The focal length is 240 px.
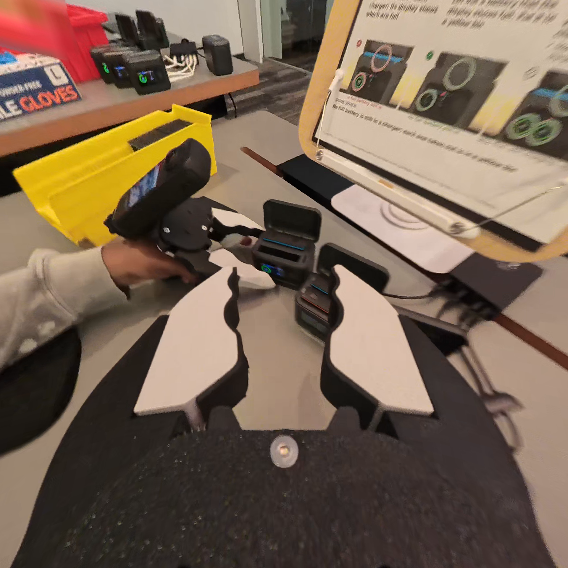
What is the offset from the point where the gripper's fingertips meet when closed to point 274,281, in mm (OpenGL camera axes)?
(-13, -6, -175)

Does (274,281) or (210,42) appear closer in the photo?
(274,281)

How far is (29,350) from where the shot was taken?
252 mm

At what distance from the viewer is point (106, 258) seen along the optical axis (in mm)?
247

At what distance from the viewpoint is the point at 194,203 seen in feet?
0.910

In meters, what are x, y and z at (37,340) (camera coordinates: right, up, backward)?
(-0.258, -0.059, -0.249)

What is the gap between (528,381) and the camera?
246 mm

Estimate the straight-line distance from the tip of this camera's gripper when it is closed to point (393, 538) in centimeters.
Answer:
11.8

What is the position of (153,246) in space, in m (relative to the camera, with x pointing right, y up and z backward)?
(-0.139, 0.039, -0.252)

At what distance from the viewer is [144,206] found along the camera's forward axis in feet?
0.692

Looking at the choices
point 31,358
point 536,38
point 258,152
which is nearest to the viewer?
point 536,38

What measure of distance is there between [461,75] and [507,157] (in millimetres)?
87

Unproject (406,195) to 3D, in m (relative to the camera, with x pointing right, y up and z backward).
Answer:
(0.134, 0.098, -0.262)

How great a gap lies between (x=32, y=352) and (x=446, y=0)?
1.760 feet

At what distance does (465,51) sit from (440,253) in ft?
0.727

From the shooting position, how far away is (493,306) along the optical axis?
27.2cm

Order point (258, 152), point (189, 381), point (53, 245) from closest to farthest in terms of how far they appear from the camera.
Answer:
point (189, 381)
point (53, 245)
point (258, 152)

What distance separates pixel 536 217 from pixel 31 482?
1.629 feet

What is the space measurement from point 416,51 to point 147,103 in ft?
1.780

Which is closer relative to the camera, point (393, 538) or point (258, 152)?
point (393, 538)

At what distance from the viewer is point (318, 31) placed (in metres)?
3.565

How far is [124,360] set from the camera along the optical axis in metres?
0.073

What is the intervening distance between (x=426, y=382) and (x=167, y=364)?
0.075 m

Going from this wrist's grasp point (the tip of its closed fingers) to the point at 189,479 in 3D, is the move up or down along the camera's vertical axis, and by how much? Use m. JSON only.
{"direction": "down", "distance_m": 0.046}

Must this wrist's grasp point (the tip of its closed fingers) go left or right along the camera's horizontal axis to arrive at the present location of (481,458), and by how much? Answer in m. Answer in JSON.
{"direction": "right", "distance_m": 0.043}

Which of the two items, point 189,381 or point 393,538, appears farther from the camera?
point 189,381

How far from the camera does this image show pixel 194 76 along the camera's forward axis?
23.17 inches
